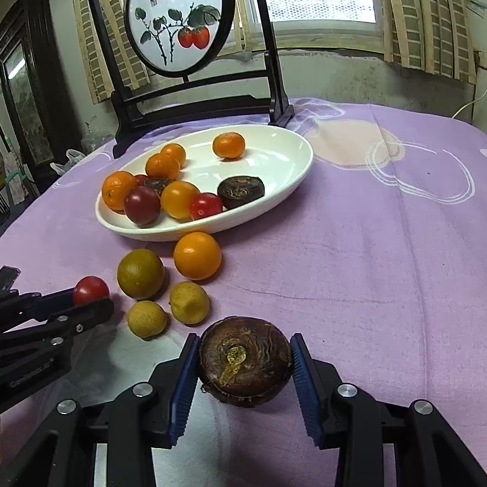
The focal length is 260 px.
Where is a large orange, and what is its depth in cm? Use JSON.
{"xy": [198, 251], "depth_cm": 18.2}
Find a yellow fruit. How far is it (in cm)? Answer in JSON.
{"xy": [188, 299], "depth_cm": 16.4}
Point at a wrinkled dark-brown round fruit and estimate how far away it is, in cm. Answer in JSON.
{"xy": [245, 355], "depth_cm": 10.2}
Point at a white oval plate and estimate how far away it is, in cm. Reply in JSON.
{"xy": [276, 154], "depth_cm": 30.6}
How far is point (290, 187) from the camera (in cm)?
20.8
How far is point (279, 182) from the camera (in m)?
0.265
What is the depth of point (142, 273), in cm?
17.9
